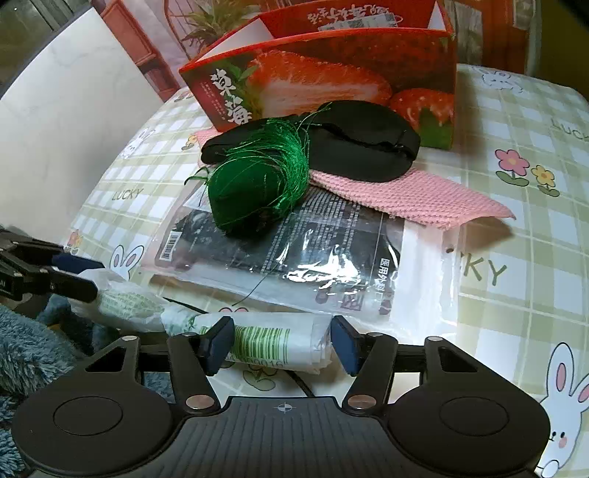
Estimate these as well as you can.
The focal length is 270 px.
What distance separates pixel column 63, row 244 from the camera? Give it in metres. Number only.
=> 0.447
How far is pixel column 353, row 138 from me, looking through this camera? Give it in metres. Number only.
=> 0.217
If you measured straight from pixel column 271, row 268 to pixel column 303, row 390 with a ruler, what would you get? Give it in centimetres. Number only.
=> 9.2
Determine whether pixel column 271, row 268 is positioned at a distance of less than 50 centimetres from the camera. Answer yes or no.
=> yes
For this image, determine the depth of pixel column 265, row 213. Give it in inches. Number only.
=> 8.5
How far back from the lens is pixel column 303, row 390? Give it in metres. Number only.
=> 0.177
